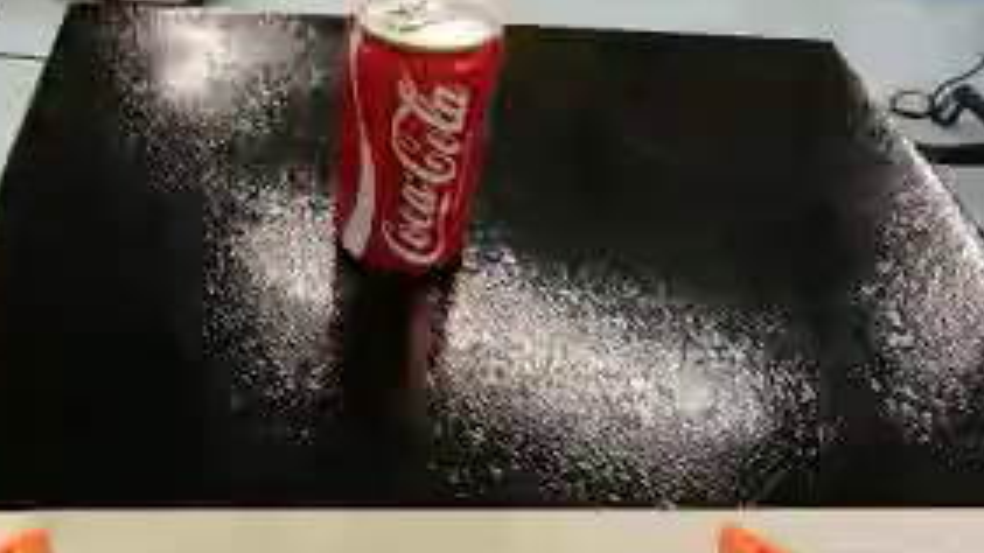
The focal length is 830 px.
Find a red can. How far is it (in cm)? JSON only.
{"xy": [418, 85], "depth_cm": 28.8}
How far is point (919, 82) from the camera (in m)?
2.153
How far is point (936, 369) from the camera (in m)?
0.342
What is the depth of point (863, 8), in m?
2.407
